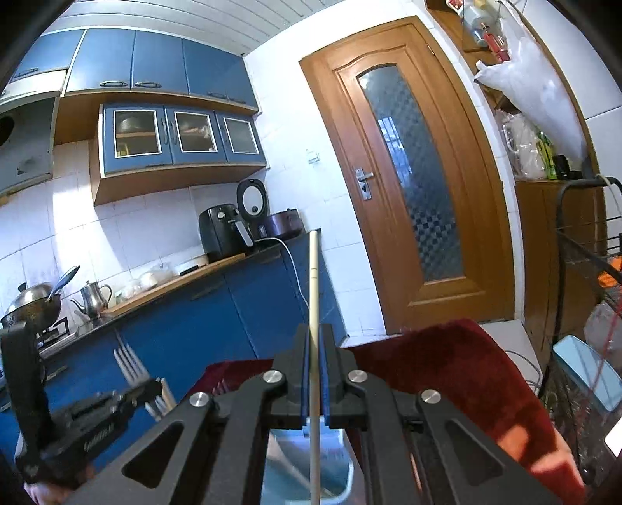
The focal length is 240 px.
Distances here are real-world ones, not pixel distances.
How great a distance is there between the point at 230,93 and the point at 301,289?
52.42 inches

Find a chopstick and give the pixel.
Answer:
(313,280)

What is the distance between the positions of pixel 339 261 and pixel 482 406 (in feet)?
4.38

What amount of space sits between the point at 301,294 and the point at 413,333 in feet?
2.94

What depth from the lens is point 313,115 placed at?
125.4 cm

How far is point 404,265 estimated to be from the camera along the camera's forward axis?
128.9 centimetres

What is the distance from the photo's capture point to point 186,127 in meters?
0.98

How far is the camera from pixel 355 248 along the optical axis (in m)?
1.43

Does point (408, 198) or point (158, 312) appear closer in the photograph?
point (158, 312)

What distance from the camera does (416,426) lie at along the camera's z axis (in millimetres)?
63

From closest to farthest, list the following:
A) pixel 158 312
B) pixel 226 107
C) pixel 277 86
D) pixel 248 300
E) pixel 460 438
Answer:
pixel 460 438
pixel 158 312
pixel 248 300
pixel 226 107
pixel 277 86

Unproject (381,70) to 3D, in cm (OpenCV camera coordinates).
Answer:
(39.8, -113.8, 95.8)

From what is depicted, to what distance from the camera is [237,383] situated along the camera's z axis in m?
0.41

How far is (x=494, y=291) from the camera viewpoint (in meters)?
1.06

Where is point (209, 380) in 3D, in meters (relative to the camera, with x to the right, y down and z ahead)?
(-0.220, 0.239, 0.441)

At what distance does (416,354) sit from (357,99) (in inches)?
52.71

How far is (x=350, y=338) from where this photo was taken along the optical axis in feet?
5.37

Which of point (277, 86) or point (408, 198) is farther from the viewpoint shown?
point (277, 86)
